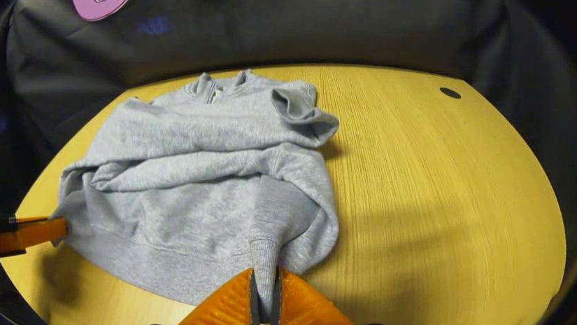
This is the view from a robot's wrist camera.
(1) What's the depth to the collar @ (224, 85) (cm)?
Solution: 43.0 cm.
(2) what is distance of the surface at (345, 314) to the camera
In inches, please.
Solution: 5.2 in.
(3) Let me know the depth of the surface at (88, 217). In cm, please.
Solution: 19.1 cm.
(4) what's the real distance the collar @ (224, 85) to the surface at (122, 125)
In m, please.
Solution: 0.240 m.
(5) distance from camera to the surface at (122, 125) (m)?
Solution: 0.249 m.
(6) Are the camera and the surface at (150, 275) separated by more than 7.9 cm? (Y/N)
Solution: Y.
